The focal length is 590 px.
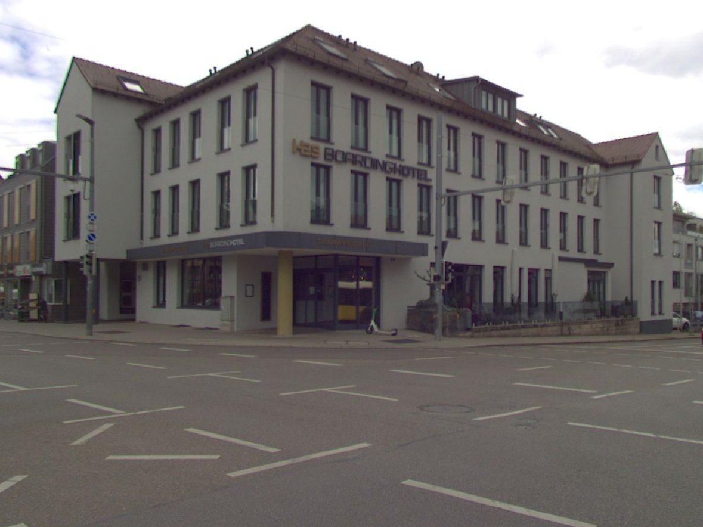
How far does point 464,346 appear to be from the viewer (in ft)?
77.8

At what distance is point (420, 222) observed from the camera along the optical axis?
28178 millimetres

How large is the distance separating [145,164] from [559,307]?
25.2 metres

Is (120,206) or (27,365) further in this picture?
(120,206)

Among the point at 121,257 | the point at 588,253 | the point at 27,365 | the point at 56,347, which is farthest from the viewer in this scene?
the point at 588,253

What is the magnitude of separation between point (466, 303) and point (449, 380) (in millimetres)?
19070

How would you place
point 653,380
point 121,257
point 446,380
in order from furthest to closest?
point 121,257, point 653,380, point 446,380

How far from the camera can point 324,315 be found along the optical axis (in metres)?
28.1

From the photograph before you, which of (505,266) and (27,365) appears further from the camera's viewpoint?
(505,266)

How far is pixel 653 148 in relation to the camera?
4119cm

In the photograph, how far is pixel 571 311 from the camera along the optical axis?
118ft

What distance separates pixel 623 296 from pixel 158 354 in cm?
3278

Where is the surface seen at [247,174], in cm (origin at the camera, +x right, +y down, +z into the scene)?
(-425, -356, 2484)

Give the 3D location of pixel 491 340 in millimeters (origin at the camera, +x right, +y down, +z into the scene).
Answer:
(6530, 3501, 27477)

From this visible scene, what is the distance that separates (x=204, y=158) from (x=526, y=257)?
18.4 metres

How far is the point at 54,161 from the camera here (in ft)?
128

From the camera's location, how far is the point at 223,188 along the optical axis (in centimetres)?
2649

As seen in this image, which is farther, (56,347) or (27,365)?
(56,347)

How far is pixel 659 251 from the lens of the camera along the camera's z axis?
41.9 meters

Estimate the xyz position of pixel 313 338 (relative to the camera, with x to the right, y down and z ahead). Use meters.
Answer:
(-1.52, 2.93, 23.96)

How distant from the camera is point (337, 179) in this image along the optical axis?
2446cm

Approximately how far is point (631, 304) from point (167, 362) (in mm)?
33760

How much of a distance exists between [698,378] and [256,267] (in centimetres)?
1742
